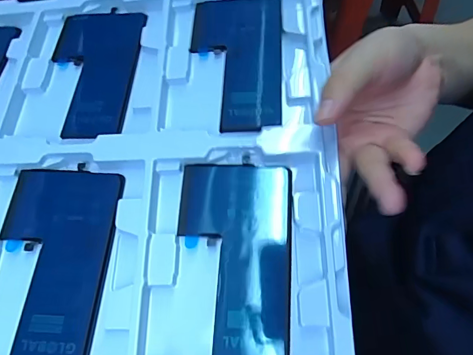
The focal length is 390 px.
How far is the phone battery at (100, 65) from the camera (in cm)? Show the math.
Opposite edges: (104, 13), (77, 139)
True span ≈ 9.2 cm
Apparent span = sqrt((104 - 77)^2 + (139 - 13)^2) = 129 px
Depth = focal length * true span / apparent span = 390 * 9.2 / 129 = 27.8 cm
